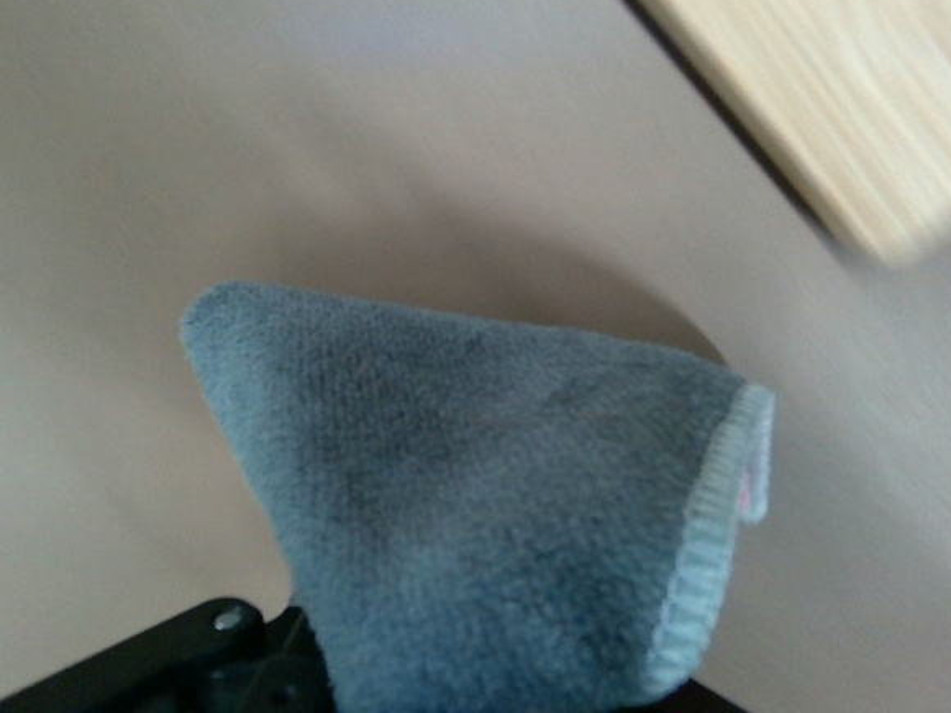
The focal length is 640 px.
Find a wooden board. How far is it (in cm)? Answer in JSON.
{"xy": [827, 31], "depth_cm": 12.1}
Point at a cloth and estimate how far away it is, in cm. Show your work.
Location: (505, 504)
Endpoints: (252, 491), (729, 560)
Size in pixels = sqrt((729 - 252)^2 + (560 - 491)^2) = 482 px
True size ≈ 7.3 cm
Depth = focal length * true size / size in pixels = 640 * 7.3 / 482 = 9.7 cm
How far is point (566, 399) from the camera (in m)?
0.110
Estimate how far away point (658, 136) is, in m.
0.143
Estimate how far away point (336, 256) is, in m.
0.162
